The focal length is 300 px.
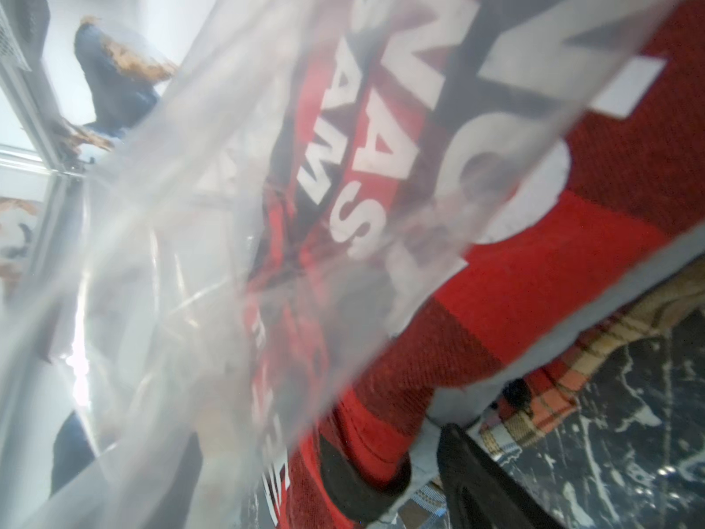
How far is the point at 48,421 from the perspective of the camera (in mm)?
491

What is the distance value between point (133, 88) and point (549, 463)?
665 mm

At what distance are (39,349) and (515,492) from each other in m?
0.787

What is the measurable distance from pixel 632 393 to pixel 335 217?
0.430 ft

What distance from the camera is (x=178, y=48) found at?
414 millimetres

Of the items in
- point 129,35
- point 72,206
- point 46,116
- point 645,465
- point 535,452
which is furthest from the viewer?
point 72,206

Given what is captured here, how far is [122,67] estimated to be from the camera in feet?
1.409

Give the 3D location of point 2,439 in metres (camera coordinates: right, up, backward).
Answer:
(-0.608, -0.284, -0.443)

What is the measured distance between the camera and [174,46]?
0.410 meters

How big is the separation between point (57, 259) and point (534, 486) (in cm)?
81.4

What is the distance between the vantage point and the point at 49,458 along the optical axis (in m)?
0.480

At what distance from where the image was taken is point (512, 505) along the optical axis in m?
0.065

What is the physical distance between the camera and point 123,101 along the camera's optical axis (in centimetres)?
48.3

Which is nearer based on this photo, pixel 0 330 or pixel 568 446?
pixel 568 446

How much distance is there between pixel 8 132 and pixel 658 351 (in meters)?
0.928

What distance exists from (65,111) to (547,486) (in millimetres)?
786

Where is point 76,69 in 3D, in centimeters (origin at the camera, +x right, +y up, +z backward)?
(-43.6, 28.7, -42.3)

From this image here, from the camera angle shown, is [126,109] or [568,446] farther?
[126,109]

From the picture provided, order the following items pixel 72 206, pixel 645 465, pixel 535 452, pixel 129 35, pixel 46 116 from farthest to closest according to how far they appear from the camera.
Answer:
pixel 72 206, pixel 46 116, pixel 129 35, pixel 535 452, pixel 645 465

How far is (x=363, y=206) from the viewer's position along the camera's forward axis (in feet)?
0.378

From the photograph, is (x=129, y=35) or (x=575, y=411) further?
(x=129, y=35)

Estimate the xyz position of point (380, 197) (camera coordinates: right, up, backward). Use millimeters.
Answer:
(9, 23, -110)

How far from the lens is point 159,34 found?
1.288 ft
